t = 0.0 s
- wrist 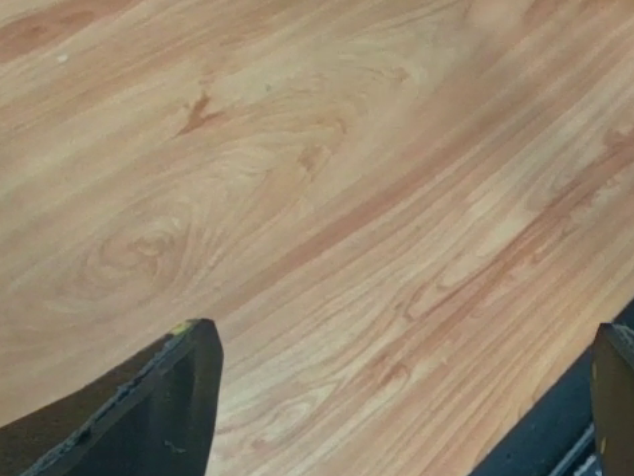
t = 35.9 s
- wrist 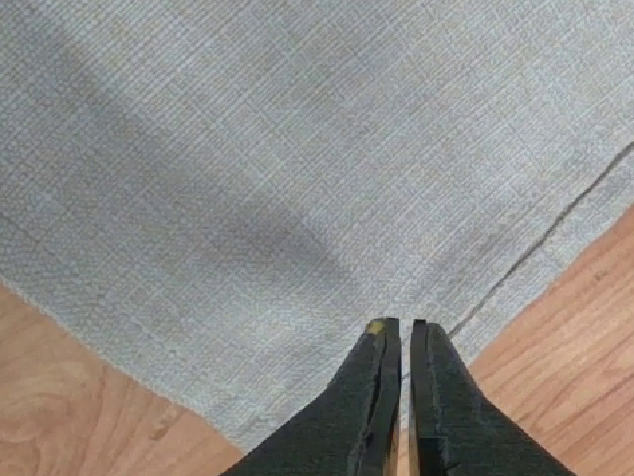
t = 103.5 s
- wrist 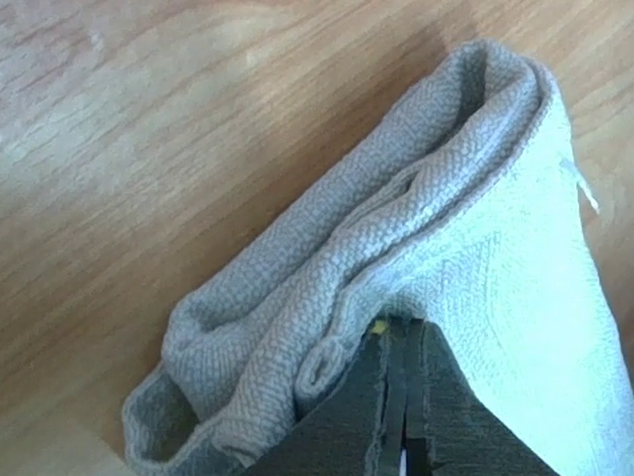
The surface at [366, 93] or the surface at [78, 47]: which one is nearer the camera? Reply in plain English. The surface at [366, 93] and the surface at [78, 47] differ in depth, and the closer of them is the surface at [78, 47].
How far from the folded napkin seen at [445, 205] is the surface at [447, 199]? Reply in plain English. The surface at [447, 199] and the folded napkin seen at [445, 205] sit about 1mm from each other.
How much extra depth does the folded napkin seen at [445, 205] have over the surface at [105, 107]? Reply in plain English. The depth gap between the surface at [105, 107] and the farther folded napkin seen at [445, 205] is 21mm.
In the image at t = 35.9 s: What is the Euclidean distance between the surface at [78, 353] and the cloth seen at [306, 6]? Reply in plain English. The distance from the surface at [78, 353] to the cloth seen at [306, 6] is 79mm.
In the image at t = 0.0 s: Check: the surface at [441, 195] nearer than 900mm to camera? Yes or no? yes
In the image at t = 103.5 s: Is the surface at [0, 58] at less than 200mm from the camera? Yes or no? yes
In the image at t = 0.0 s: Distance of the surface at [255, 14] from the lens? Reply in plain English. Along the camera's viewing axis, the surface at [255, 14] is 417mm out.
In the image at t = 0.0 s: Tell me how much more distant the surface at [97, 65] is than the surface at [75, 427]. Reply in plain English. Depth-wise, the surface at [97, 65] exceeds the surface at [75, 427] by 281mm.
